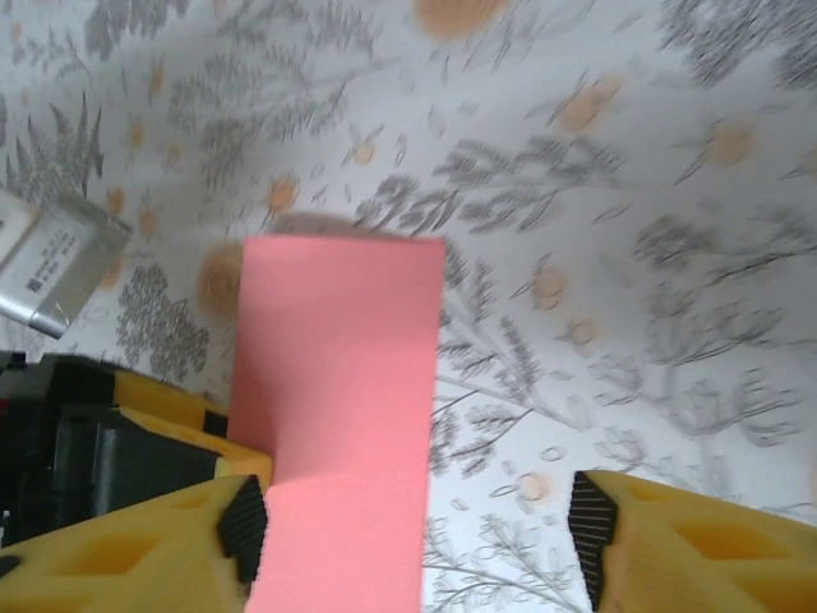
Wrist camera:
axial distance tip to the paper located at (338, 383) (cm): 10.1
the paper located at (338, 383) left/right of gripper: left
